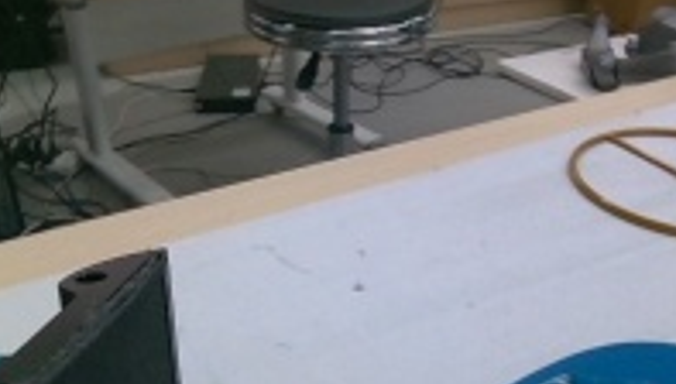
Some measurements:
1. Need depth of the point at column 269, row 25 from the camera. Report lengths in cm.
118.2 centimeters
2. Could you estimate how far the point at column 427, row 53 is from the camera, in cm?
281.5 centimeters
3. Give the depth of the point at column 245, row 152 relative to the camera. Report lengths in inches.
81.3 inches
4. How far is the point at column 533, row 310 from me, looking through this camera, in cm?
36.7 centimeters
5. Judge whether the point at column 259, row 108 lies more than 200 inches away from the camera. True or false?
False
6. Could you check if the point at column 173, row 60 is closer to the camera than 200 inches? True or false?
True
